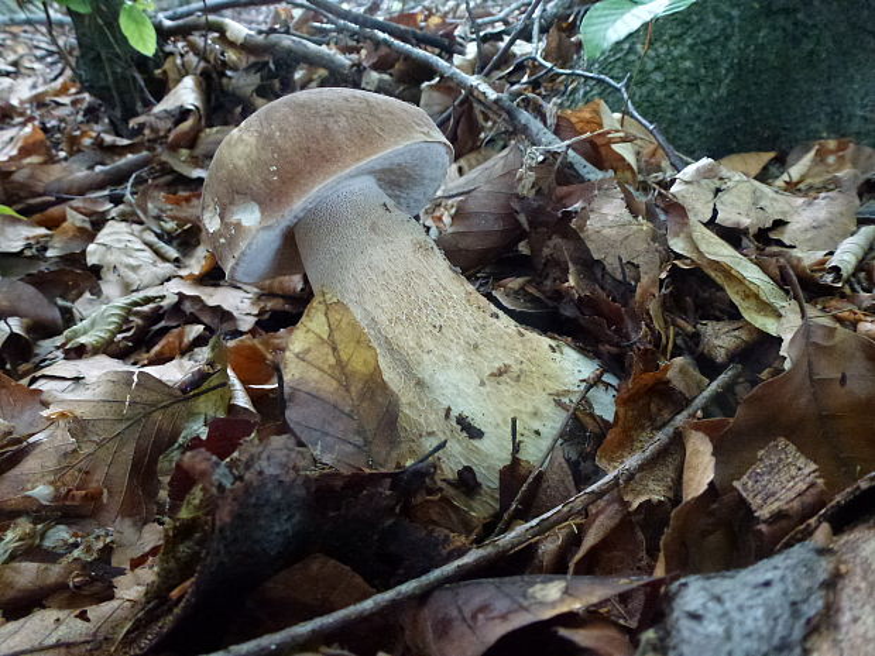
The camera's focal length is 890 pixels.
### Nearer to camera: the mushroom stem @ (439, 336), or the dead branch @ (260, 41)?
the mushroom stem

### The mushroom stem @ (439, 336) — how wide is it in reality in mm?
45 millimetres

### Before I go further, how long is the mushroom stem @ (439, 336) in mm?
118 millimetres

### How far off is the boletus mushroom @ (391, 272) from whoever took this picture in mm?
325 millimetres

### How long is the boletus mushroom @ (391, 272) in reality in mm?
155 millimetres

